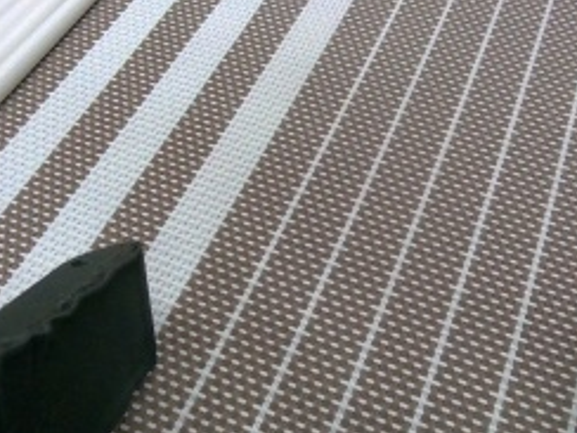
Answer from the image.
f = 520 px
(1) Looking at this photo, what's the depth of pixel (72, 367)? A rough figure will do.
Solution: 0.07 m
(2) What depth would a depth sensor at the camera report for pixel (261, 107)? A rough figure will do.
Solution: 0.12 m
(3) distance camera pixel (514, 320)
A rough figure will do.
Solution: 0.09 m
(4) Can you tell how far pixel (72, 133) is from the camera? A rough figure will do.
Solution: 0.13 m
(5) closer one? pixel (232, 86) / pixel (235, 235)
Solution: pixel (235, 235)
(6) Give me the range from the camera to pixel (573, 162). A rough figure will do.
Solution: 0.11 m
